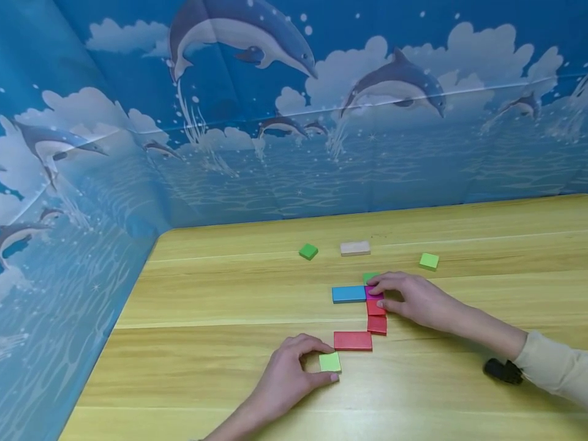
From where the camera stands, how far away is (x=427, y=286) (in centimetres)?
43.3

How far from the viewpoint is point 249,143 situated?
1.653 feet

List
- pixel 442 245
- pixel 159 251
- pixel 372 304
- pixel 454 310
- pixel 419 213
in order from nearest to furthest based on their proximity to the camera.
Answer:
pixel 454 310, pixel 372 304, pixel 442 245, pixel 419 213, pixel 159 251

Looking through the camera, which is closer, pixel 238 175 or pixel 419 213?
pixel 238 175

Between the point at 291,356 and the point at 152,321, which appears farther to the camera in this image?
the point at 152,321

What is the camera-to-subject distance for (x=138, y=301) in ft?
2.05

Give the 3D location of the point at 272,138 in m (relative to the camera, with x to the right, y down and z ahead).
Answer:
(-0.035, -0.153, 0.490)

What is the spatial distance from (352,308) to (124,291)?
1.556 ft

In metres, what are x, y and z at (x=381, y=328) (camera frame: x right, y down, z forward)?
(0.144, 0.196, 0.475)

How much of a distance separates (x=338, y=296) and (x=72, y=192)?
49.0cm

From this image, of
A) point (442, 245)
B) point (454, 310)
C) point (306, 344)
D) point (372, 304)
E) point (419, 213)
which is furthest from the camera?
point (419, 213)

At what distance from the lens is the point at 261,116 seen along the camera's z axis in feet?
1.49

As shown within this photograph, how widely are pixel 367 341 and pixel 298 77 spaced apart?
0.46 m

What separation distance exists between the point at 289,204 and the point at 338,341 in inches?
12.85

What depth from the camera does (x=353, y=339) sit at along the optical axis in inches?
18.67

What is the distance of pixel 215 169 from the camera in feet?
1.86

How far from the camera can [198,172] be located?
1.886 feet

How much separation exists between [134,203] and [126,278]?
177 millimetres

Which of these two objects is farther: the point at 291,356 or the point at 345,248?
the point at 345,248

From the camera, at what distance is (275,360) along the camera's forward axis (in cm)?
41.6

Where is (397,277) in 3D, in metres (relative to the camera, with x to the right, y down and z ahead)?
(0.166, 0.103, 0.463)

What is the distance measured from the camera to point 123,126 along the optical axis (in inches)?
20.31

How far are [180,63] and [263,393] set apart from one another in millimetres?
502
